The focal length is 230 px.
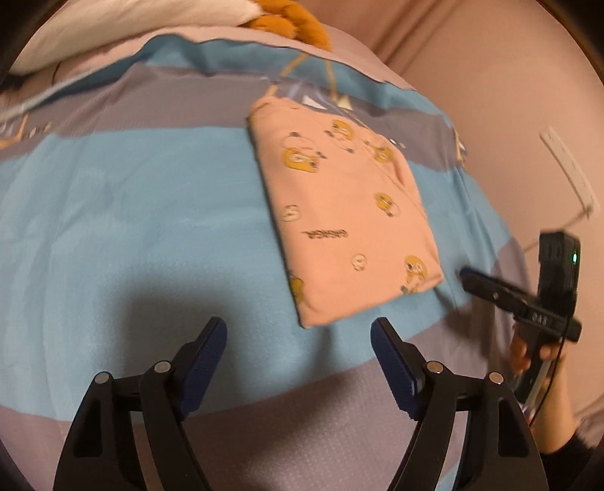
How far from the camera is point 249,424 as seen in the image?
0.346 feet

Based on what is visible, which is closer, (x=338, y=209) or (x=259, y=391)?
(x=259, y=391)

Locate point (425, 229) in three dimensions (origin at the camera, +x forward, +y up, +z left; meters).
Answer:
(0.215, 0.029, -0.127)

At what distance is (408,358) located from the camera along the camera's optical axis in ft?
0.255

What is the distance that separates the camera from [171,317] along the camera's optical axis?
0.383ft

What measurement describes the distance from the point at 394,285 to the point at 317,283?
68mm

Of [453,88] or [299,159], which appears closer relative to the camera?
[299,159]

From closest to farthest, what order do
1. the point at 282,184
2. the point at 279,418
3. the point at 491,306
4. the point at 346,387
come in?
the point at 279,418 < the point at 346,387 < the point at 282,184 < the point at 491,306

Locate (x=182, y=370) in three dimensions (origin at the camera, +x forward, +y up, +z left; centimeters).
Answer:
(6.8, -4.0, 4.3)

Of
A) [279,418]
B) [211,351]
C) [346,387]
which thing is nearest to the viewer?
[211,351]

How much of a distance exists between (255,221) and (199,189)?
0.052 metres

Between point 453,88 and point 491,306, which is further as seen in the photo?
point 453,88

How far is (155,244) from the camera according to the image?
0.131 metres

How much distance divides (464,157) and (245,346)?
71.0 cm

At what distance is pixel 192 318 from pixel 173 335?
0.051 ft

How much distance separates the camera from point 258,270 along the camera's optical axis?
0.154 metres

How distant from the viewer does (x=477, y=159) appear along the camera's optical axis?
2.550 feet

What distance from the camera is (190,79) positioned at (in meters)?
0.235

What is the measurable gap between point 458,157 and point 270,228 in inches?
22.52

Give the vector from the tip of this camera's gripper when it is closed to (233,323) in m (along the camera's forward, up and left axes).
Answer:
(0.001, -0.005, 0.042)

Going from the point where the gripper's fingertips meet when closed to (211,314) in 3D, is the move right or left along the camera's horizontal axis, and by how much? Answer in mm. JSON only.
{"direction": "left", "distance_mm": 54}

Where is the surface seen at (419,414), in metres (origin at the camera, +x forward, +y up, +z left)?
(0.059, -0.054, -0.040)

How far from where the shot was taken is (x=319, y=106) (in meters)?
0.326

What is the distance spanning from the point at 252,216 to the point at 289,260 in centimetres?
4.8

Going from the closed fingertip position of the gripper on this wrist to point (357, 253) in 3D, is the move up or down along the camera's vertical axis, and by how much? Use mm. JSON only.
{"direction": "up", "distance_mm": 37}

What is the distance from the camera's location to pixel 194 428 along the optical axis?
0.302 ft

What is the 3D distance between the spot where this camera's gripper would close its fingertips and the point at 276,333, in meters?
0.022
